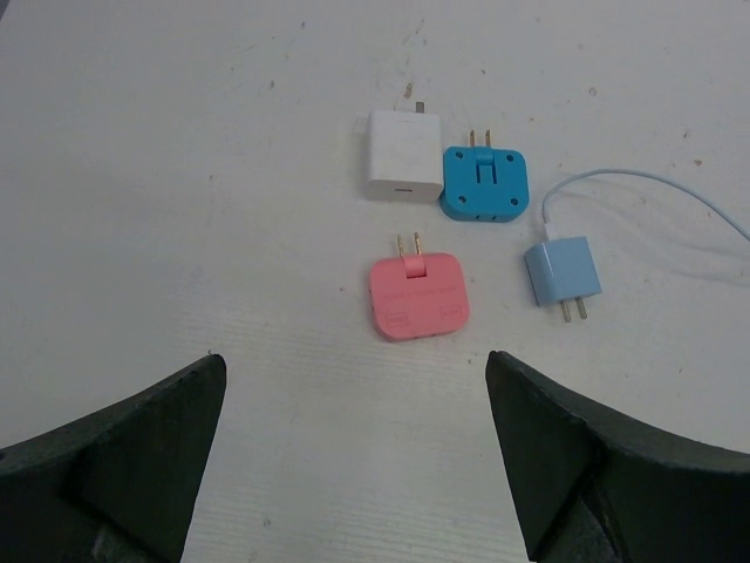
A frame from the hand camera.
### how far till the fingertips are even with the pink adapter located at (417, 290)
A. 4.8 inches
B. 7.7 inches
A.

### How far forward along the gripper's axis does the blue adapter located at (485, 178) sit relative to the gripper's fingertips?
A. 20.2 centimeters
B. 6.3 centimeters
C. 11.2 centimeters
A.

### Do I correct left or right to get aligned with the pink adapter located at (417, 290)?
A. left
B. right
B.

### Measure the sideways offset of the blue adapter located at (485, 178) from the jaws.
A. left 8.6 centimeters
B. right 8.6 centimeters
B.

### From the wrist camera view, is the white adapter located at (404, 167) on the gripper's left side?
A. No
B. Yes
A.

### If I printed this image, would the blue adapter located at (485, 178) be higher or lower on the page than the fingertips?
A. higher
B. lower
A.

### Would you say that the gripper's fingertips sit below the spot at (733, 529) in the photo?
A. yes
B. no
B.

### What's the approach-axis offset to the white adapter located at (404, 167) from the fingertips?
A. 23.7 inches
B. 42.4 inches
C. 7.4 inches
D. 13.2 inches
C.

